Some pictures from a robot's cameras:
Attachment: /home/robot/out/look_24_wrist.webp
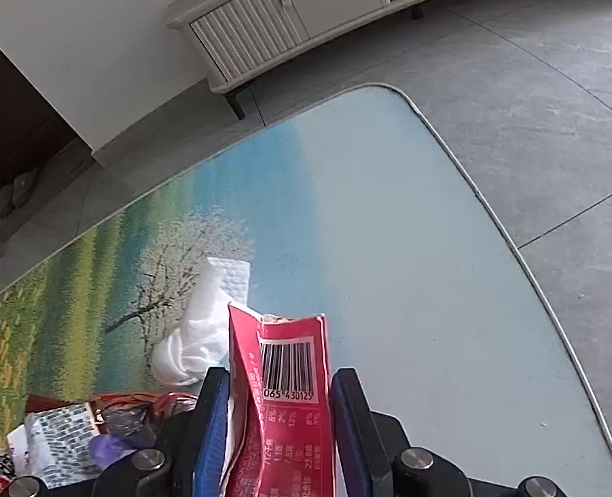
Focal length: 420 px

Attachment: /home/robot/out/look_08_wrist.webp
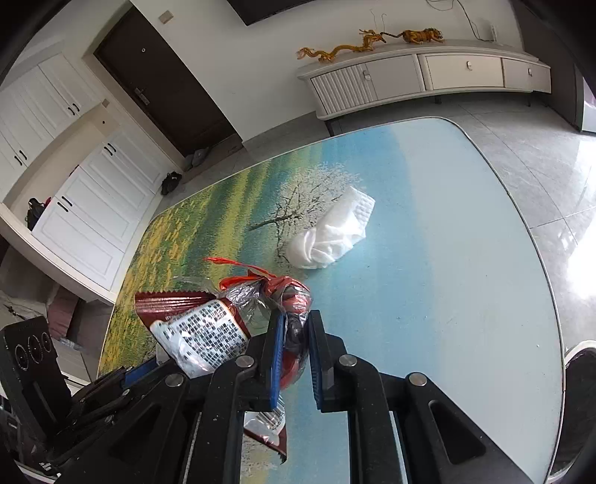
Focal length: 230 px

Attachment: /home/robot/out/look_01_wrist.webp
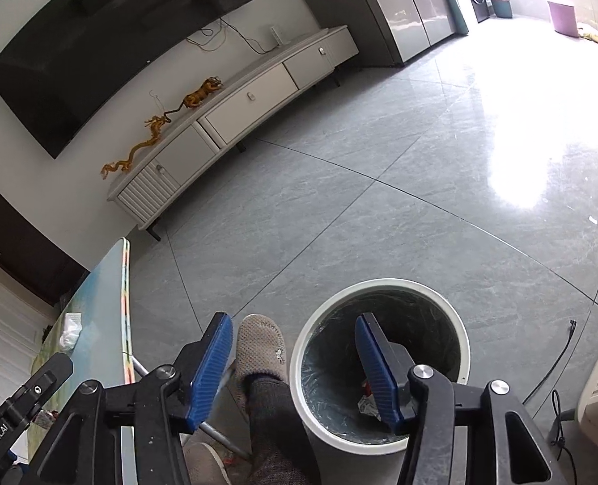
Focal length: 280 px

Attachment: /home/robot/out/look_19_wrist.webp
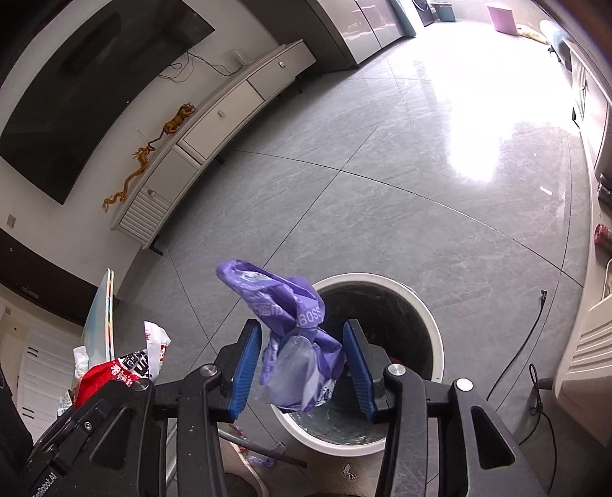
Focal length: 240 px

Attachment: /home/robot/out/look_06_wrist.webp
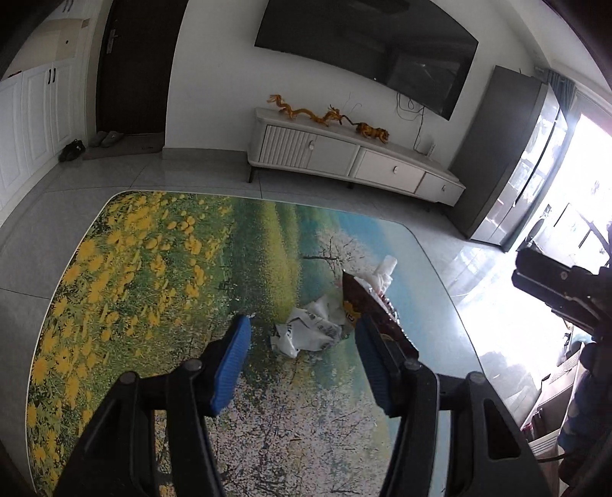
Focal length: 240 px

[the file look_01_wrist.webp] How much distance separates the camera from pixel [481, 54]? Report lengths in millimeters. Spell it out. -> one thousand one hundred eighty-two millimetres
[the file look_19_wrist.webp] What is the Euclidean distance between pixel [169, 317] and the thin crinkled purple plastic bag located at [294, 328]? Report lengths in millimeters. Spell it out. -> one thousand one hundred fifty-five millimetres
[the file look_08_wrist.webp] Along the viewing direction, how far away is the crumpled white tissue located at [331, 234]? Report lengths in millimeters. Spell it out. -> one hundred fifty-two millimetres
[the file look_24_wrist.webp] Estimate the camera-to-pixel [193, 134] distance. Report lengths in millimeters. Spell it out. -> one thousand four hundred five millimetres
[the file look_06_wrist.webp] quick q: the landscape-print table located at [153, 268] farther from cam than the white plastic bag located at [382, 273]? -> nope
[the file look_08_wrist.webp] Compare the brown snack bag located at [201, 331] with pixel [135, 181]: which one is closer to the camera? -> the brown snack bag located at [201, 331]
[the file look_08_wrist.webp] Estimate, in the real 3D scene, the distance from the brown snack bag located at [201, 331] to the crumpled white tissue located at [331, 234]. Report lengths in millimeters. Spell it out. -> one hundred millimetres
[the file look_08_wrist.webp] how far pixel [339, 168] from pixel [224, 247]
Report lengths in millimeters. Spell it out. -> one hundred fifty-two millimetres
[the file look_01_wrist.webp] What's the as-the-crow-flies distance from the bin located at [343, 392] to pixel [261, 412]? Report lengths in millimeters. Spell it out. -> one hundred fifty-nine millimetres
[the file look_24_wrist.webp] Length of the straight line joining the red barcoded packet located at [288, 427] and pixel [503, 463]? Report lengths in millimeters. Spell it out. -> ninety millimetres
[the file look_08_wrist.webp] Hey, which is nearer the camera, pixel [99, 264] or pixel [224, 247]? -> pixel [224, 247]
